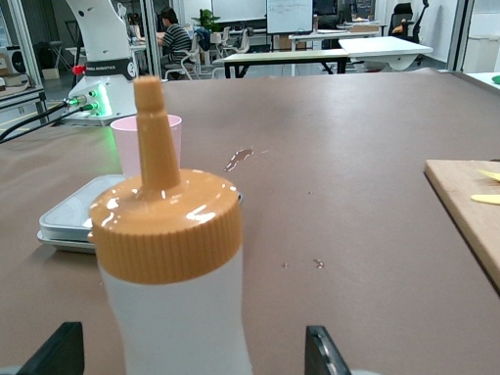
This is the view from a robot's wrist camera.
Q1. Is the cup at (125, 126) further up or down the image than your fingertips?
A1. up

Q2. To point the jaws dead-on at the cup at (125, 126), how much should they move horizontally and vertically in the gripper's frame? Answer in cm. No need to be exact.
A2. 9 cm left; 10 cm up

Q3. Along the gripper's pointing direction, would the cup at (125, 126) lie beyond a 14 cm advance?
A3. yes

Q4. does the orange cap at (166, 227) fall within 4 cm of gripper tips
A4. no

